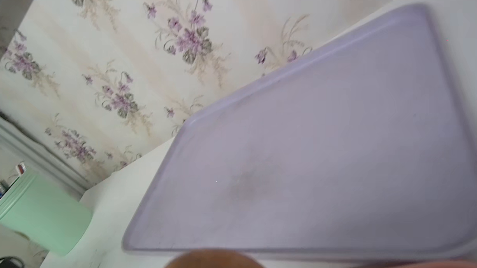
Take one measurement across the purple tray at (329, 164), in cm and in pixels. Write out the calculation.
Real span ≈ 38.9 cm
Edges: (123, 238), (465, 119)
Span in the image = √((465 − 123)² + (238 − 119)²) = 362 px
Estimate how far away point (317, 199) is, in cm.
21.8
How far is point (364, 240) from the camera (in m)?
0.175
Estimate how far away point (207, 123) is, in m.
0.455
